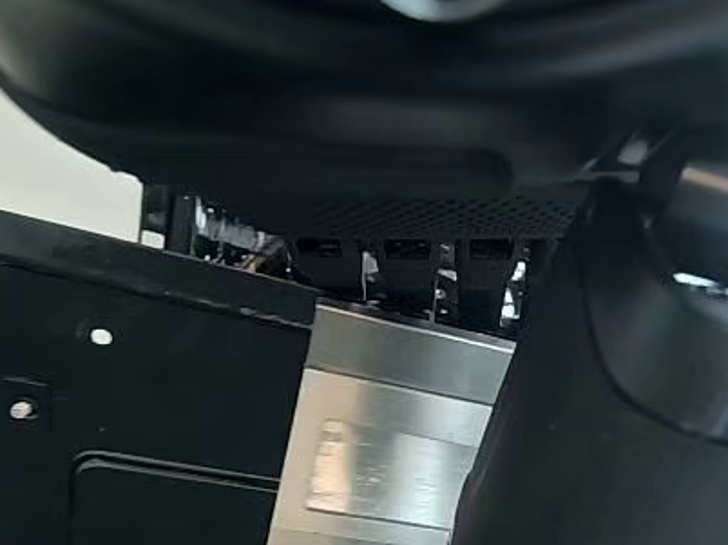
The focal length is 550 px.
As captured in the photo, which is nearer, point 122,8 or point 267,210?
point 122,8

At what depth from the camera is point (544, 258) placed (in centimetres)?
11.5

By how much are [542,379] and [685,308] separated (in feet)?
0.06

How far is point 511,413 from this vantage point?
67 mm

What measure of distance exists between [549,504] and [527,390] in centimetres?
1.4

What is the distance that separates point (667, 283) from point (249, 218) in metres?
0.06

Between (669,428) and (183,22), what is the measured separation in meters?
0.06

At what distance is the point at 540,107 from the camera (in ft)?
0.17

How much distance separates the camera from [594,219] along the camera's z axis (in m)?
0.06

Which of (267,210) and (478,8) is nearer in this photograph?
(478,8)

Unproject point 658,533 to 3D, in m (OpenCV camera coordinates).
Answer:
(0.033, 0.030, 0.055)

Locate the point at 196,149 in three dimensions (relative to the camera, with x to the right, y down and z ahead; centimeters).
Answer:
(-1.7, -1.2, 6.1)

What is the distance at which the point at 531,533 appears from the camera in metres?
0.06

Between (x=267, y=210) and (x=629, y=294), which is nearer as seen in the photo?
(x=629, y=294)

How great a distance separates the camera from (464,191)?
61 millimetres

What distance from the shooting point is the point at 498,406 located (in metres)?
0.07

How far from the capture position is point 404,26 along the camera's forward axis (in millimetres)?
49

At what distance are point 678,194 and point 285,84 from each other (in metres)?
0.04

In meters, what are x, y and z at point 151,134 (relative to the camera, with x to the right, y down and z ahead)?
(-0.021, -0.013, 0.061)

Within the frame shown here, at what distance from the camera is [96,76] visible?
0.06 m
